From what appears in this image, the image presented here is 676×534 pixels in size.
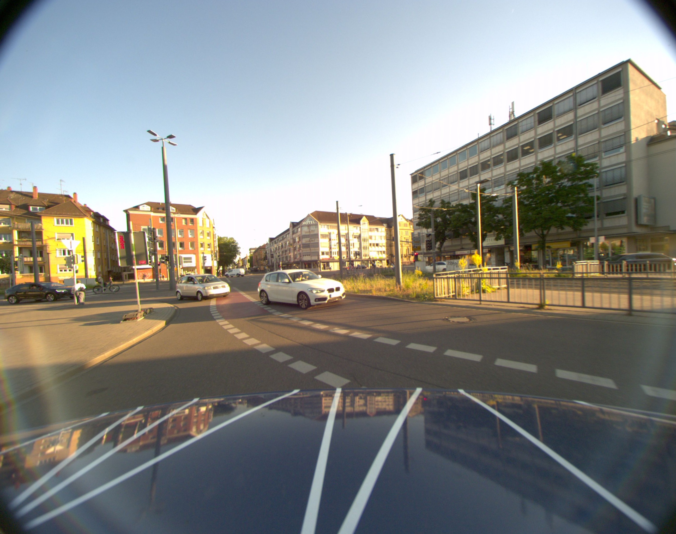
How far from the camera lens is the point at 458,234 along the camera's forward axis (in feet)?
120

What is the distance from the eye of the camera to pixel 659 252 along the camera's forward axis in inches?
954

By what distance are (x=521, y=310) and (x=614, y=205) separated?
1162 inches

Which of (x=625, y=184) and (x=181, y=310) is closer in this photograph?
(x=181, y=310)

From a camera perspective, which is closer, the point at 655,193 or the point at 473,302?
the point at 473,302

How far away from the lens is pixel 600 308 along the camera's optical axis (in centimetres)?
628

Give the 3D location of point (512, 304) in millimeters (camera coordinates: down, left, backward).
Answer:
(1051, -5164, -7068)

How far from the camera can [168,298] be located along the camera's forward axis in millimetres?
16382

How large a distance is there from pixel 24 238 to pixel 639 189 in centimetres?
9804

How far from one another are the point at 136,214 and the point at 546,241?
7727 centimetres

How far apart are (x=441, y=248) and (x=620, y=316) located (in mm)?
34108

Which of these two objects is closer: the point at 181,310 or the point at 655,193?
the point at 181,310

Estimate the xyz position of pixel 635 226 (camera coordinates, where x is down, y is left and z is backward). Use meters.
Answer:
(-4.17, -28.99, -23.21)

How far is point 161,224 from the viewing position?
2340 inches

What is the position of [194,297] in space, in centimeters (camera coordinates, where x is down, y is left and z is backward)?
(160, 821, -1348)

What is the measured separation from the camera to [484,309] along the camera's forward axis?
22.3 ft

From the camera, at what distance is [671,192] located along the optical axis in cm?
2336

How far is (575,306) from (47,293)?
99.0ft

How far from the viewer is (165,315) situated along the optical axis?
9613 mm

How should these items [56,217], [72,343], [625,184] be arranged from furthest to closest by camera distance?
[56,217] → [625,184] → [72,343]

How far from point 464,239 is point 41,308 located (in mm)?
46320

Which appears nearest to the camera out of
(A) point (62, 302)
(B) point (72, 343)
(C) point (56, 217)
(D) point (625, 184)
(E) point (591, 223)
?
(B) point (72, 343)

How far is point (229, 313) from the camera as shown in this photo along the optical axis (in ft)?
31.8
